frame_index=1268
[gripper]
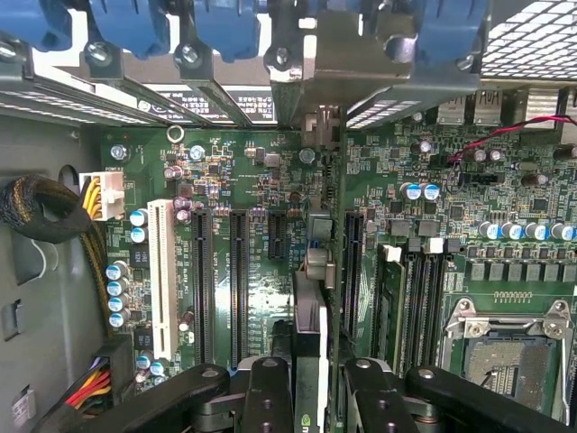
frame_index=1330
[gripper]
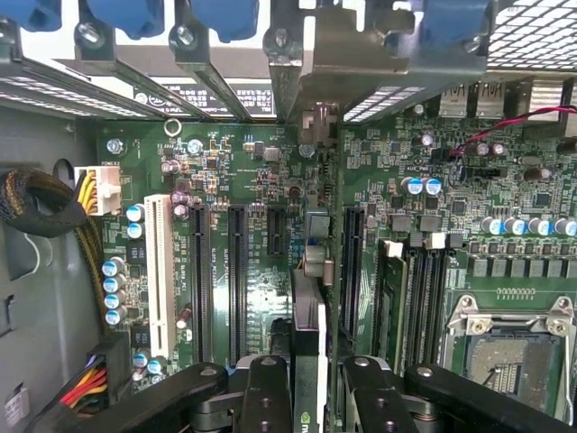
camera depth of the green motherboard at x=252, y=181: 7.4in.
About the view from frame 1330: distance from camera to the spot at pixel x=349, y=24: 2.9in.
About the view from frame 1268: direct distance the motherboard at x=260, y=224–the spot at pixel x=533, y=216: 5.9in.
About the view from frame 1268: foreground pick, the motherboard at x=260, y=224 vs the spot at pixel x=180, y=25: The spot at pixel x=180, y=25.
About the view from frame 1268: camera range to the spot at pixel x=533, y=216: 7.7in.
